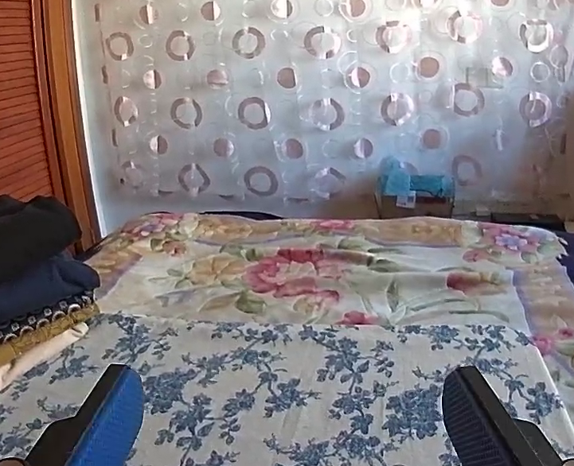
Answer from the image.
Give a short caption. Floral covers are spread out in front of a curtain with a circle pattern.
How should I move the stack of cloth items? Support the stack from underneath and keep it level so the layers don't slide apart.
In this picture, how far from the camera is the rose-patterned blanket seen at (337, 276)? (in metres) Close to 1.19 metres.
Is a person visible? No, nobody is visible.
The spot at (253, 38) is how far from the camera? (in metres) Depth: 2.04 metres.
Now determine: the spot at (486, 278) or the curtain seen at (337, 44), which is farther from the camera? The curtain seen at (337, 44), I'd say.
